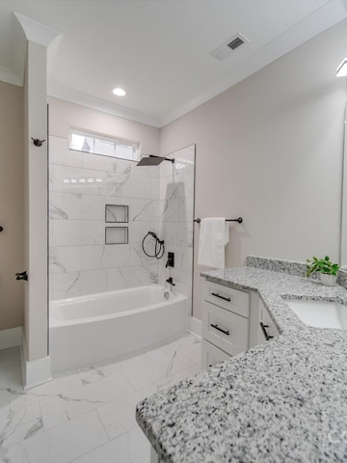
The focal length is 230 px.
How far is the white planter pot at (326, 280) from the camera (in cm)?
148.8
